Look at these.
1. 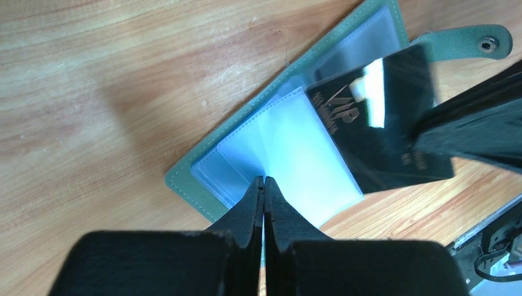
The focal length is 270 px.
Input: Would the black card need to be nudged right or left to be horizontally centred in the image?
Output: left
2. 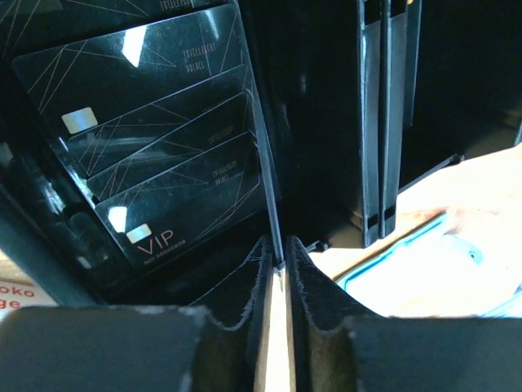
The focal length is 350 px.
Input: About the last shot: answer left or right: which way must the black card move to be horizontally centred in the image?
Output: right
